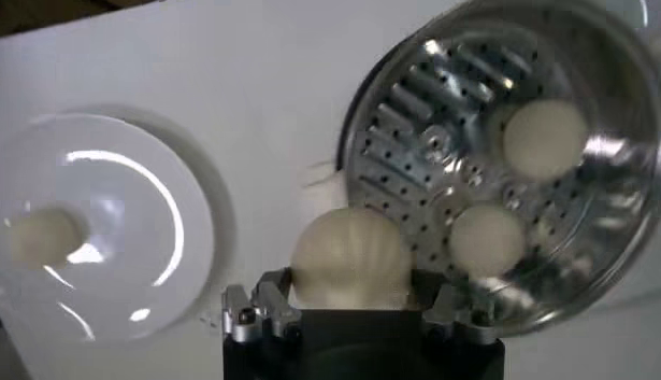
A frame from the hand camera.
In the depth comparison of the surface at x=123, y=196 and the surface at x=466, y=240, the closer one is the surface at x=466, y=240.
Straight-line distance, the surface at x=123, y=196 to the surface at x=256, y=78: 9.7 inches.
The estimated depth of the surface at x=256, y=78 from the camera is 18.7 inches.
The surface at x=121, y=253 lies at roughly 20.0 inches from the camera.
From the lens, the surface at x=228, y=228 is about 20.2 inches away.
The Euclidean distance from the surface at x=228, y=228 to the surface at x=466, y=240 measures 12.9 inches.
